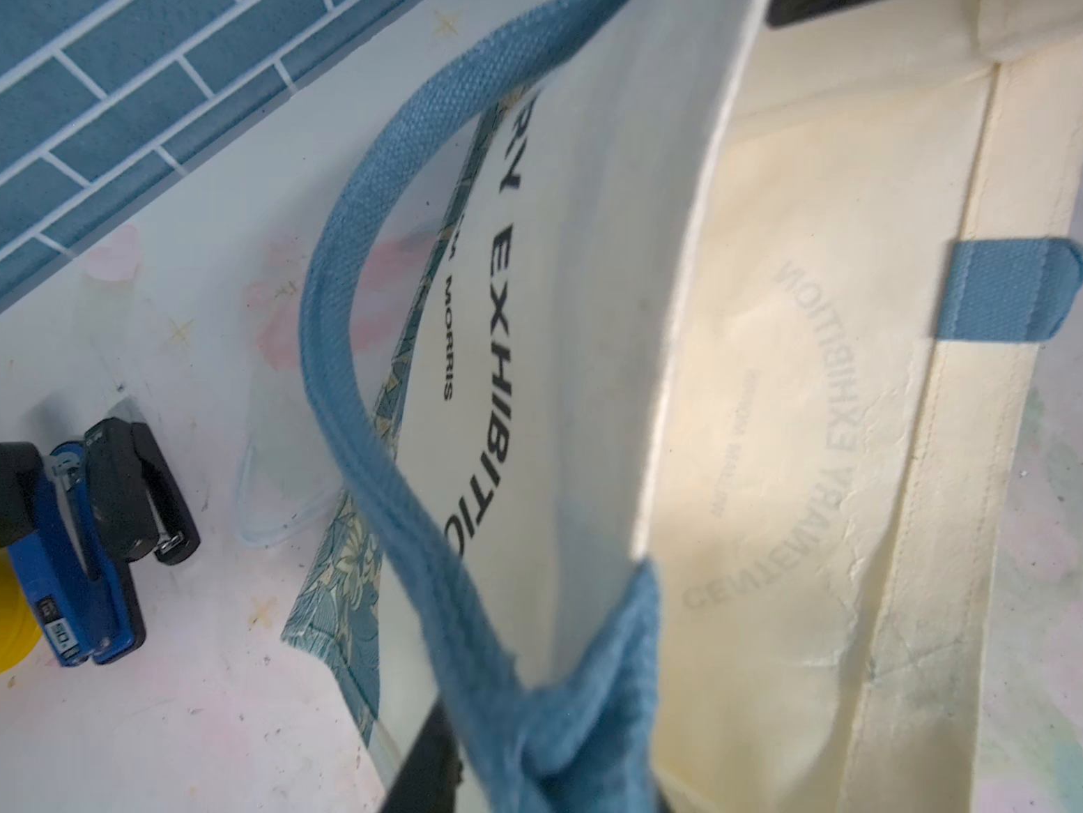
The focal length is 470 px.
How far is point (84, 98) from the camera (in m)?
0.360
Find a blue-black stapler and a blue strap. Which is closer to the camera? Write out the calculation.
Blue-black stapler: at (101, 494), depth ≈ 32.2 cm
Blue strap: at (1012, 288), depth ≈ 19.4 cm
Comparison: 19.4 < 32.2
Answer: blue strap
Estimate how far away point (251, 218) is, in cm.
39.4
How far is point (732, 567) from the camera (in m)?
0.240
